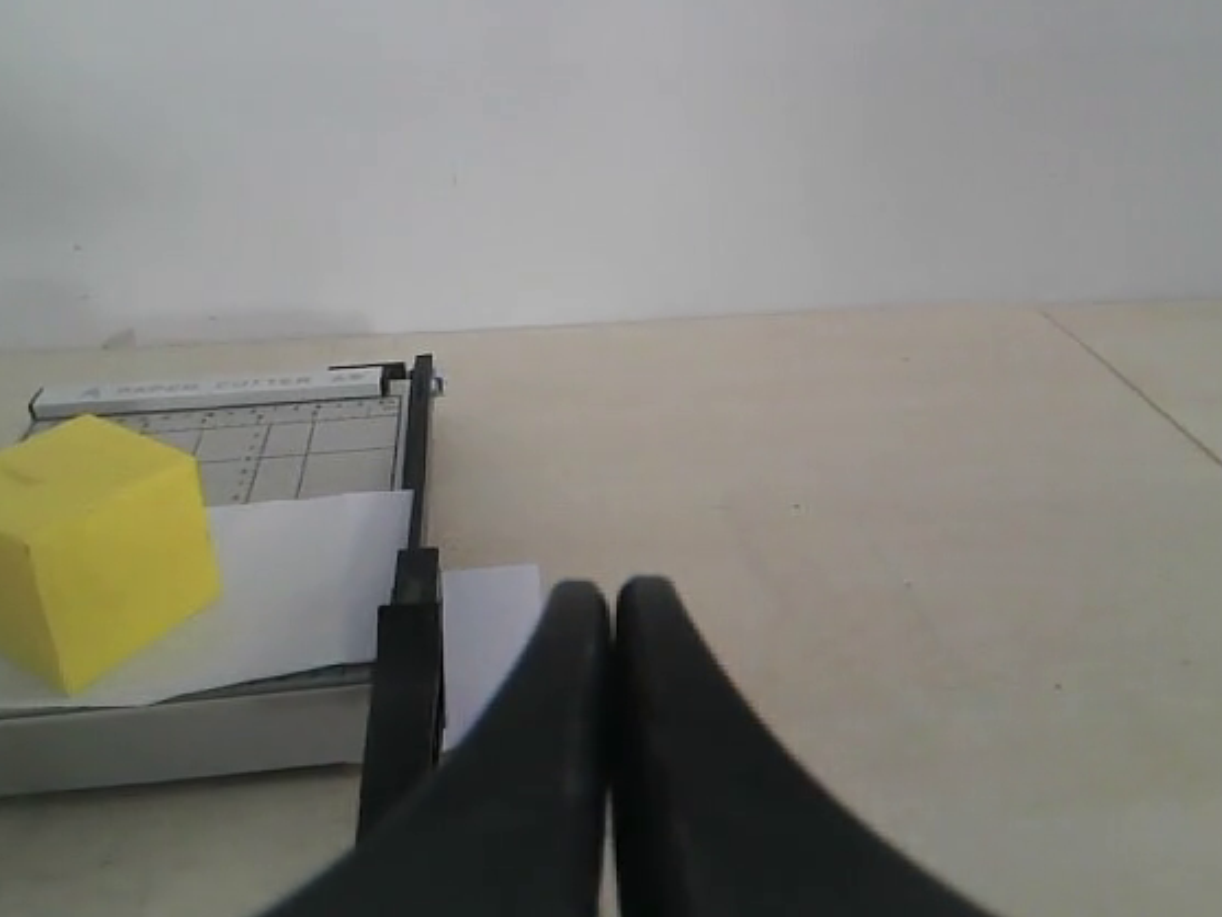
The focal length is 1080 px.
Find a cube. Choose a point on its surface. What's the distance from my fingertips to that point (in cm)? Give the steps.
Where the fingertips would meet: at (613, 660), depth ≈ 12.1 cm
Cube: at (77, 542), depth ≈ 34.5 cm
Ahead = object depth - fingertip depth = 34.5 - 12.1 = 22.4 cm
Right of the fingertips ≈ -16.9 cm
Down from the fingertips ≈ 2.6 cm
Straight-line distance = √(ahead² + right² + down²) = √(22.4² + (-16.9)² + 2.6²) = 28.2 cm
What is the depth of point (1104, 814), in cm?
36.1
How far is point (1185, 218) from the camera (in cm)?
70.3
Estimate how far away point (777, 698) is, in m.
0.405
